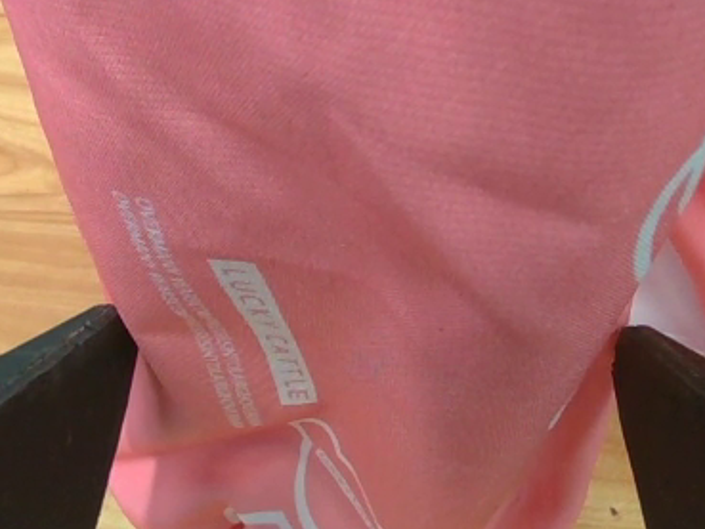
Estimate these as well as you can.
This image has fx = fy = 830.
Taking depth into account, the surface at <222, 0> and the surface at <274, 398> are 6.6 cm apart.
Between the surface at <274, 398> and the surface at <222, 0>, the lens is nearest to the surface at <222, 0>.
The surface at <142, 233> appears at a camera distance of 10.3 cm.
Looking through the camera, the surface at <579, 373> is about 11.5 cm away.
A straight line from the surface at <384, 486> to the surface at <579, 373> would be 3.8 cm long.
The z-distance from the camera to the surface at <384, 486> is 13.3 cm.
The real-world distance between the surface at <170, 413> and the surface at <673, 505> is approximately 7.8 cm.
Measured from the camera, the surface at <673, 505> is 12.0 cm away.
